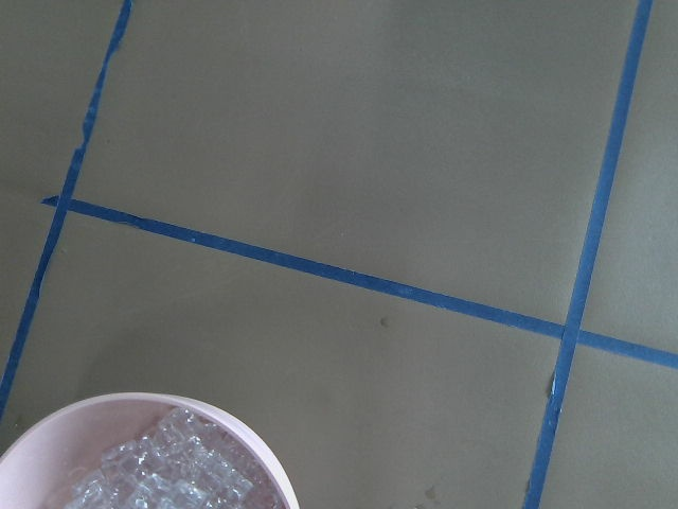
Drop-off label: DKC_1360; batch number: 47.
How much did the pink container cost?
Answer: The photo doesn't show what the pink container cost, so I can't tell.
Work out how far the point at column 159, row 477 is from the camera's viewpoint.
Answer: 0.320 m
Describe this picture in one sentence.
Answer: A pale pink round container holding clear, shiny material sits at the bottom left of a grey-brown surface marked with crossing lines of blue tape.
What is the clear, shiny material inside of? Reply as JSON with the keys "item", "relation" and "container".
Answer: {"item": "clear shiny material", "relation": "in", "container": "pink round container"}
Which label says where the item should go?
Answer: DKC_1360
